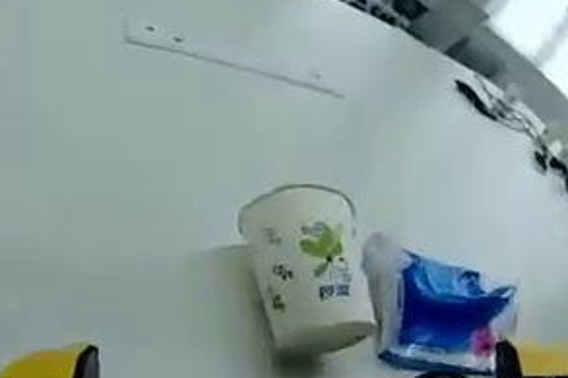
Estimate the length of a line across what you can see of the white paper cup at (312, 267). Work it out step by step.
Actual size ≈ 5.5 cm
Edges: (258, 284), (358, 253)
Size in the image = sqrt((358 - 258)^2 + (284 - 253)^2) = 105 px
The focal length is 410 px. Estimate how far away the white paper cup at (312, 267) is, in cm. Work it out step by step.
Distance = focal length * actual size / size in the image = 410 * 5.5 / 105 = 21.5 cm
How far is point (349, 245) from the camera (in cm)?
21.8
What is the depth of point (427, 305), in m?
0.270
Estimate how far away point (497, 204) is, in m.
0.550
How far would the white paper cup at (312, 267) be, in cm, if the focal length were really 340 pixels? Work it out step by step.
Distance = focal length * actual size / size in the image = 340 * 5.5 / 105 = 17.8 cm
